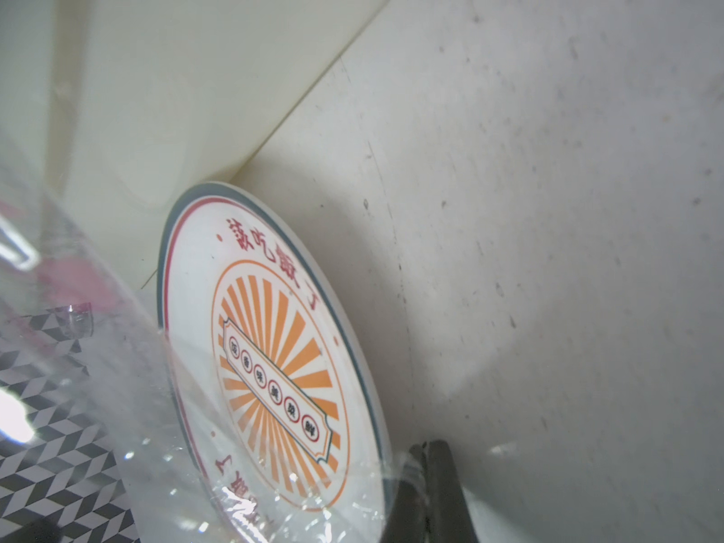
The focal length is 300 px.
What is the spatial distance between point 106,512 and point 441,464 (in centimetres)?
82.3

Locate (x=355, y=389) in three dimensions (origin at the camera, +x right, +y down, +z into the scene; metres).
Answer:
(-0.001, 0.036, 0.099)

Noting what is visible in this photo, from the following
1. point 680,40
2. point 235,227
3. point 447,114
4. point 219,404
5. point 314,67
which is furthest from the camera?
point 219,404

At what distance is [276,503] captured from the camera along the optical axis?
0.520ft

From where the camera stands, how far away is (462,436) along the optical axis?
0.085 meters

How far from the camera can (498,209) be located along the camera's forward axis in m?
0.068

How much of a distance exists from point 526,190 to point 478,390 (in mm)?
50

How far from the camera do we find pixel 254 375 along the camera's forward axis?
15.4 centimetres

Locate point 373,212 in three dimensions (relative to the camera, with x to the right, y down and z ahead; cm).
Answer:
(0.4, -1.7, 9.3)

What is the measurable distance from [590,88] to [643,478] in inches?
2.95

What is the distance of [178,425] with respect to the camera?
0.242 metres

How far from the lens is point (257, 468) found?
17.0cm

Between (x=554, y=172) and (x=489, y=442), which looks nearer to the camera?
(x=554, y=172)

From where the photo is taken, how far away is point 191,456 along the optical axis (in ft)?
0.718

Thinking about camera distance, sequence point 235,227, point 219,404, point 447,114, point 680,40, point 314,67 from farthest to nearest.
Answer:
1. point 219,404
2. point 235,227
3. point 314,67
4. point 447,114
5. point 680,40

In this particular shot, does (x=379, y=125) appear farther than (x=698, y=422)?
Yes

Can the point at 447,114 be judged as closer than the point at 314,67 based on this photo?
Yes

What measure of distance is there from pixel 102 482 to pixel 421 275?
80.4cm

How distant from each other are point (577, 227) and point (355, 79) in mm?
69

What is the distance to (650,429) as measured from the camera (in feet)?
0.179

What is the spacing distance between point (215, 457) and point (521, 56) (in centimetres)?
23.7

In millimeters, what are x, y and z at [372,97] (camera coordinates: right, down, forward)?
(3, -45, 86)

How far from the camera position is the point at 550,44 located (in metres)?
0.057
